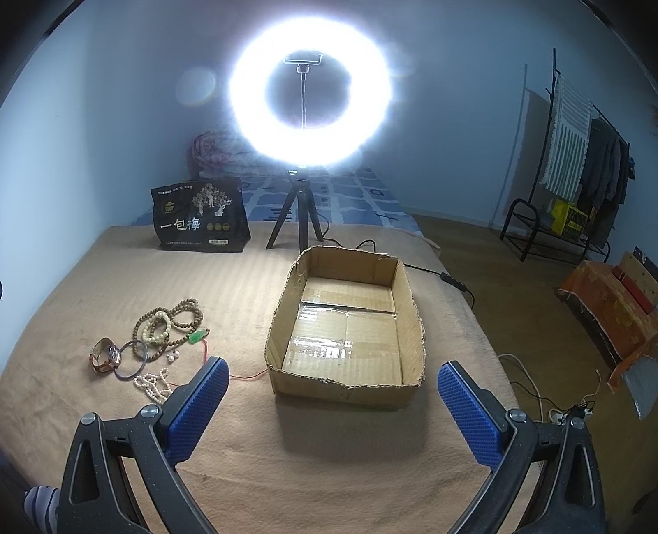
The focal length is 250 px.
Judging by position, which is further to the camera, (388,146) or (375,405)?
(388,146)

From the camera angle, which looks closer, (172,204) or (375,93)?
(375,93)

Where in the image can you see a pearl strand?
[154,383]

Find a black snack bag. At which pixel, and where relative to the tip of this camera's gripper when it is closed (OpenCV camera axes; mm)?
(202, 214), offset (-291, -197, 370)

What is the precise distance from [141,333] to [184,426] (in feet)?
1.196

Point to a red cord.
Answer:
[205, 353]

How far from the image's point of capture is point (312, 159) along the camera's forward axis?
42.2 centimetres

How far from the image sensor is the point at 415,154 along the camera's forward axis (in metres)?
1.553

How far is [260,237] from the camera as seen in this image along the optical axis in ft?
1.951

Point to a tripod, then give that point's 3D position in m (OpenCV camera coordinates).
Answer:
[303,207], at (-0.054, -0.152, 0.474)

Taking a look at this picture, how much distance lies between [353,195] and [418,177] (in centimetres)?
97.3

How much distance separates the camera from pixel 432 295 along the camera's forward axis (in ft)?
1.530

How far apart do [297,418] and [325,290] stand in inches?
9.12

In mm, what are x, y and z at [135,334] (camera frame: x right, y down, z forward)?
(-314, 79, 312)

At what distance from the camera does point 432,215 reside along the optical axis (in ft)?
6.035

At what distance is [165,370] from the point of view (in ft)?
0.909

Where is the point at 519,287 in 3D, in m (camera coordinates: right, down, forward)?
(1.073, 0.010, 1.156)

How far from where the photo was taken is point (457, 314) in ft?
1.408

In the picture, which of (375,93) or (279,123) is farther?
(279,123)

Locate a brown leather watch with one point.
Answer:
(105,355)

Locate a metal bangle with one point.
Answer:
(135,358)

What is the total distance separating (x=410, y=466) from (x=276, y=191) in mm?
982

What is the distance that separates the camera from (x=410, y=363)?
296 millimetres
